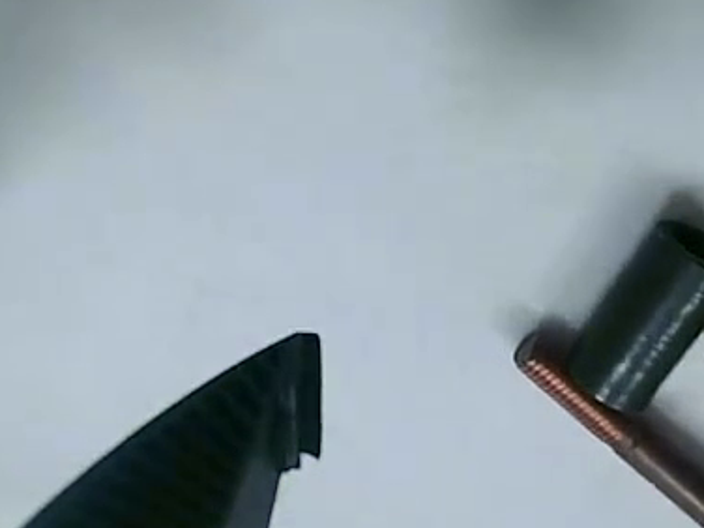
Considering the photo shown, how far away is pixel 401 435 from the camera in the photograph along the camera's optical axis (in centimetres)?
18.8

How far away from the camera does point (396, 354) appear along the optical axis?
0.589ft

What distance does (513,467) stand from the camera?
18.8cm

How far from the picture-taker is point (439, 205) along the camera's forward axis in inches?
6.44

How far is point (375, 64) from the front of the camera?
0.503ft

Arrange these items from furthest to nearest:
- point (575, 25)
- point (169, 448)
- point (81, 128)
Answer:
point (81, 128)
point (575, 25)
point (169, 448)

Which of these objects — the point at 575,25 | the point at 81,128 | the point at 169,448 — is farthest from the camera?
the point at 81,128

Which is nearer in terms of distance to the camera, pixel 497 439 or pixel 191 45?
pixel 191 45

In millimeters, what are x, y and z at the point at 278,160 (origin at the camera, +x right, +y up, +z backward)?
(-14, 20, -164)

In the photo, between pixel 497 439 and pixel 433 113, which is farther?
pixel 497 439

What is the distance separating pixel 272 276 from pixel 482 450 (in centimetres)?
6.1

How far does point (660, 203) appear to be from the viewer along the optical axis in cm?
15.7

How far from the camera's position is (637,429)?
17.2cm

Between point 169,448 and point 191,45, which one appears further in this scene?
point 191,45

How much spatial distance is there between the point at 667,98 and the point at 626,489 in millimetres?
87

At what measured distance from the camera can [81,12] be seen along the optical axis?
0.516 ft

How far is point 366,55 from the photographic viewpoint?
0.502 ft

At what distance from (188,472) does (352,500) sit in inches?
3.99

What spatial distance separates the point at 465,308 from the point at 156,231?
66 millimetres

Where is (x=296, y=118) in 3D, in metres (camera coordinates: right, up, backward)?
(-0.011, 0.028, -0.160)

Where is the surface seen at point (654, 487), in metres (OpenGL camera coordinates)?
(0.066, -0.049, -0.185)

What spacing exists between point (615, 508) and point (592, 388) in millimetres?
39
